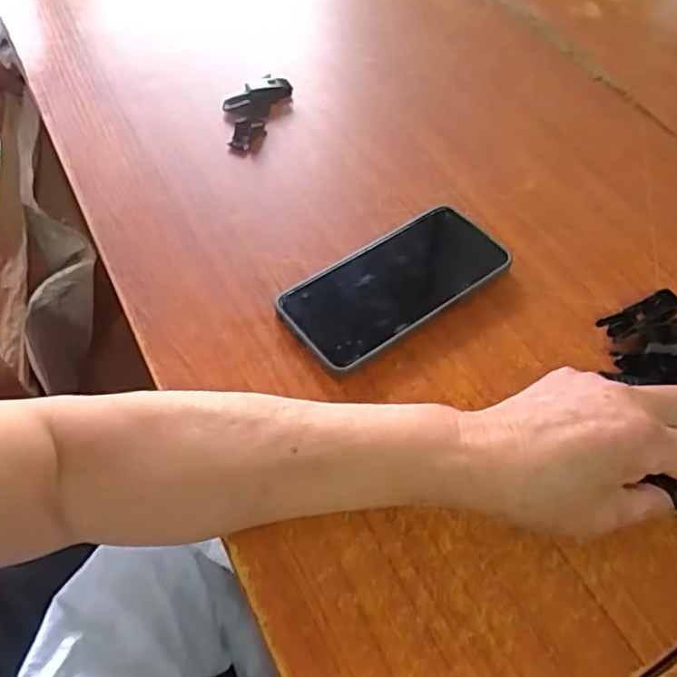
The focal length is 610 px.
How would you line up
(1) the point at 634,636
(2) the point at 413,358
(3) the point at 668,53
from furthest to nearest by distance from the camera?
(3) the point at 668,53 > (2) the point at 413,358 > (1) the point at 634,636

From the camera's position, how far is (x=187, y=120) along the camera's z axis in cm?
54.4

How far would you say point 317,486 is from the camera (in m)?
0.303

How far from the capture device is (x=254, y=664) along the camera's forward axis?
520mm

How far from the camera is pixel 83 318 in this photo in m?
0.747

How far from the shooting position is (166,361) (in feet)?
1.300

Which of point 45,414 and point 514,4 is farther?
point 514,4

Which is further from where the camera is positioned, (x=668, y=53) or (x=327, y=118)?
(x=668, y=53)

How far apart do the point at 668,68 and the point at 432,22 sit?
0.845ft

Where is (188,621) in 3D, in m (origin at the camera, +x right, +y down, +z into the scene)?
(-0.107, 0.202, 0.442)

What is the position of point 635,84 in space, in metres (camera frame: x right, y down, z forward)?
(0.304, -0.259, 0.609)

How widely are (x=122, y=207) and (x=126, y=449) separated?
0.244 meters

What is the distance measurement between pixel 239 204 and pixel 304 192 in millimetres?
54

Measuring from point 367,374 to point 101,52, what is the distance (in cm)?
46.5

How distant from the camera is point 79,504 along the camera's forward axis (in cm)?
30.0

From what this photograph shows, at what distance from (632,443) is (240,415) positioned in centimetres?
19.1

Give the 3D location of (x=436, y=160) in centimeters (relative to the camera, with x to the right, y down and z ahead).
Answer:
(8.4, -15.3, 51.7)

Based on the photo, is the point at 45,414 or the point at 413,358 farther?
the point at 413,358

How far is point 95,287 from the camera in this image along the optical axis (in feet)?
2.363

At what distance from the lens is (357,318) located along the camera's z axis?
40.4cm

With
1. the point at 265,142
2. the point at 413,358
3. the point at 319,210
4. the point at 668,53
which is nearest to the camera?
the point at 413,358

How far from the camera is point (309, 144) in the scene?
0.543m

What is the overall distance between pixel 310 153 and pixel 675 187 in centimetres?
31.7
